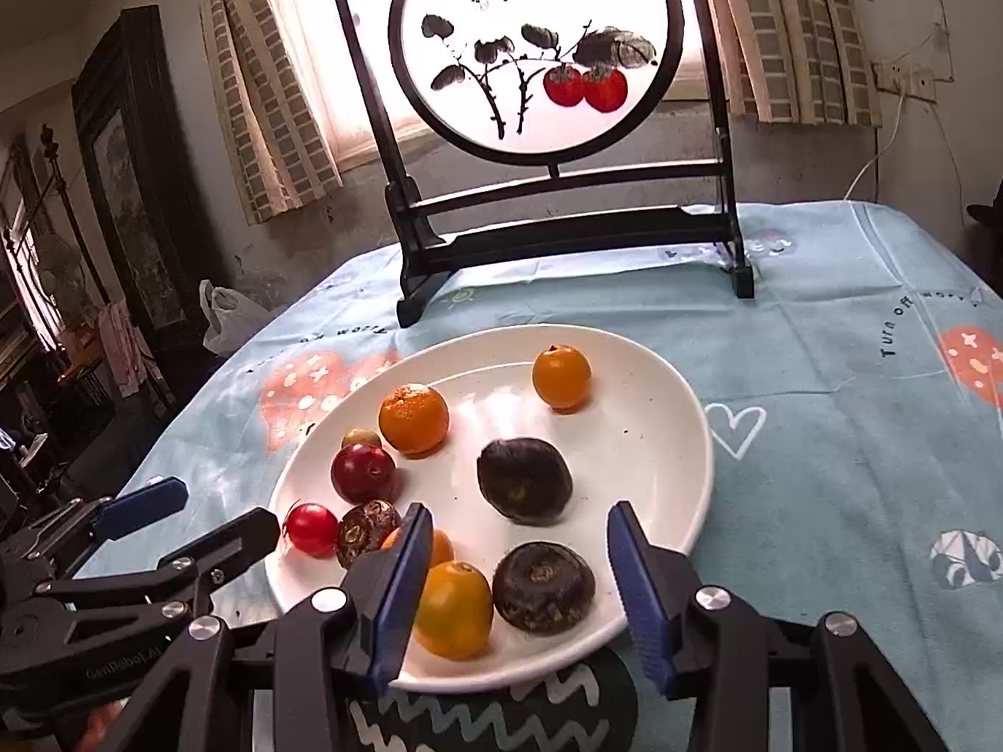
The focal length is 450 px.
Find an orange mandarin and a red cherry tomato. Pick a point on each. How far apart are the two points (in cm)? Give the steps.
Orange mandarin: pixel (414, 419), depth ≈ 27.1 cm
Red cherry tomato: pixel (312, 530), depth ≈ 21.8 cm
Difference in the image plane ≈ 7.6 cm
Depth difference = 27.1 - 21.8 = 5.3 cm
Total distance = √(difference in the image plane² + depth difference²) = √(7.6² + 5.3²) = 9.3 cm
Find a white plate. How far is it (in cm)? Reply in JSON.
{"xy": [676, 435], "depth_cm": 22.7}
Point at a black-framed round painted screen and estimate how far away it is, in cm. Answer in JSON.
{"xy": [537, 41], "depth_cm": 31.5}
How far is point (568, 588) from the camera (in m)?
0.168
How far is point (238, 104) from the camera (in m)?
0.768
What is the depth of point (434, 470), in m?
0.273
